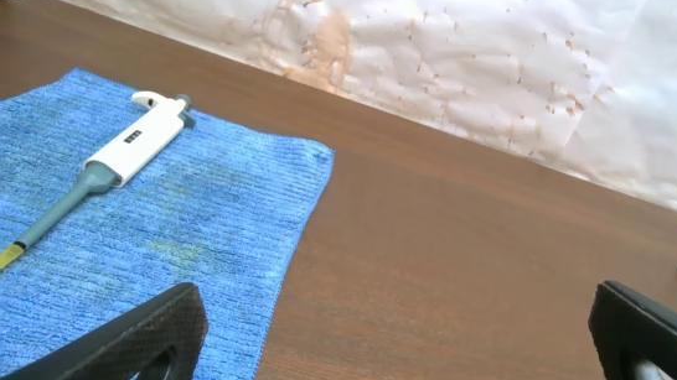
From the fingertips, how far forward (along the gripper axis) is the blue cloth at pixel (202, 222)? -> 183 mm
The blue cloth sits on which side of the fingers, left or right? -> left
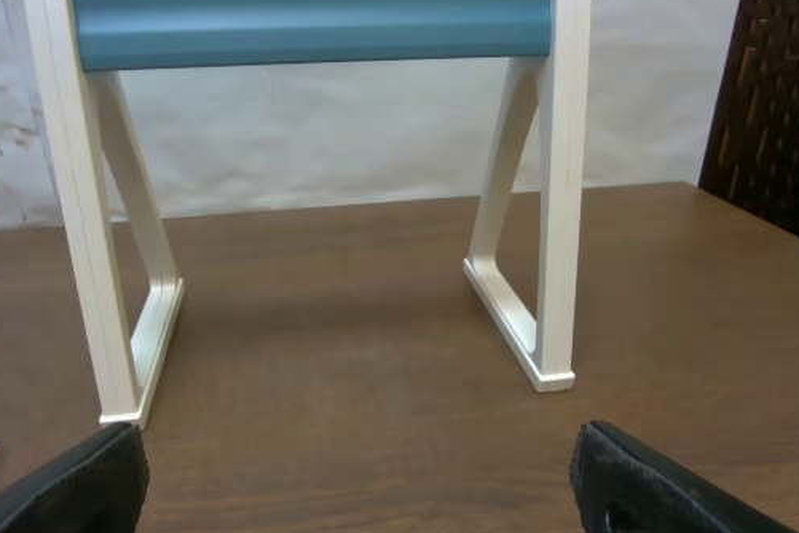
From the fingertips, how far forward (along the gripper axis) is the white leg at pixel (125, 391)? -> 172 mm
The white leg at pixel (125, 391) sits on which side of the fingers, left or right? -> left
